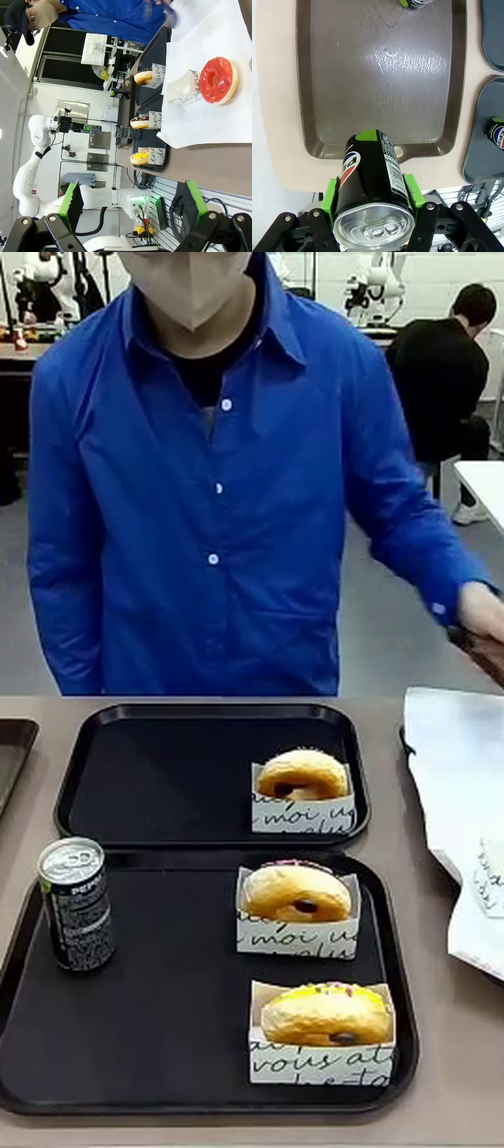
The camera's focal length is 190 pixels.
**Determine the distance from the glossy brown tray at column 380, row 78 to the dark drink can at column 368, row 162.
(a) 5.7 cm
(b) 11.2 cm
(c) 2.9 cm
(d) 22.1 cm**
d

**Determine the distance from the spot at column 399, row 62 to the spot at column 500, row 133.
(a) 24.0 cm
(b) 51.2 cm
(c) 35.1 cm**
a

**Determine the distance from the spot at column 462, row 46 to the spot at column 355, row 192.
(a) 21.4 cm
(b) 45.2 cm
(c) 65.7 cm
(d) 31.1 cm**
d

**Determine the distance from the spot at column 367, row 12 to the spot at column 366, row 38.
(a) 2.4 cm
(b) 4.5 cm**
b

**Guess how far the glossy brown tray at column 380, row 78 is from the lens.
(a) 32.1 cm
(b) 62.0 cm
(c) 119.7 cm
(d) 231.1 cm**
a

